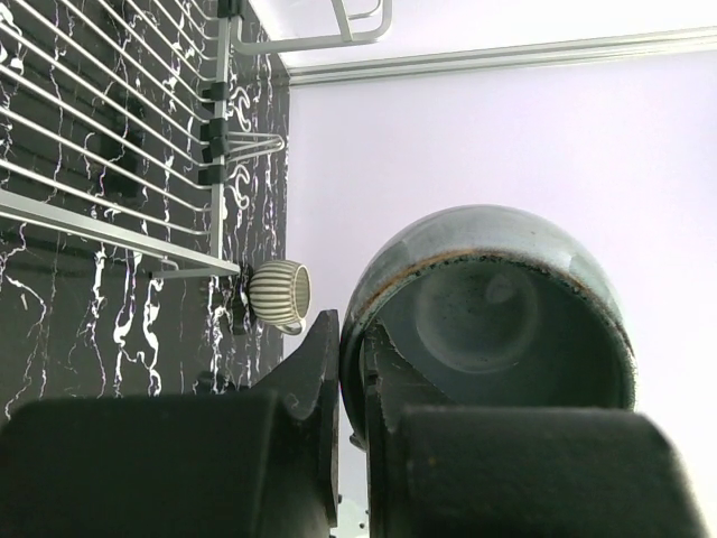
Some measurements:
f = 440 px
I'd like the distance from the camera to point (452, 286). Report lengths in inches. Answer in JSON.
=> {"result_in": 6.5}
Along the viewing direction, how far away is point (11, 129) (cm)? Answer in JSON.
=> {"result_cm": 28.8}
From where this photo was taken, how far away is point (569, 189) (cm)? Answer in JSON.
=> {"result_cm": 81.8}
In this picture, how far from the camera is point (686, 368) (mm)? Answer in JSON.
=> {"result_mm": 749}
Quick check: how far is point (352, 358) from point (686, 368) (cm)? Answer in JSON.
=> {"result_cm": 85.3}
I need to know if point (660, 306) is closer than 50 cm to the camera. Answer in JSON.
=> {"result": false}
